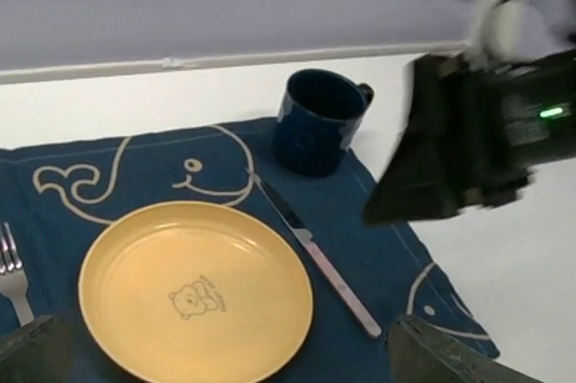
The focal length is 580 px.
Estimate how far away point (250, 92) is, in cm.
72.2
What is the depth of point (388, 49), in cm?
85.9
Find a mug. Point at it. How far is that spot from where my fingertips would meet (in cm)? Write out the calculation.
Where the fingertips would meet: at (228, 324), depth ≈ 14.9 cm
Mug: at (320, 120), depth ≈ 58.1 cm
Forward = object depth − fingertip depth = 58.1 − 14.9 = 43.2 cm
Right of the fingertips ≈ 7.5 cm
Down from the fingertips ≈ -15.8 cm
Straight-line distance = √(forward² + right² + down²) = √(43.2² + 7.5² + (-15.8)²) = 46.6 cm
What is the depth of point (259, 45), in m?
0.787
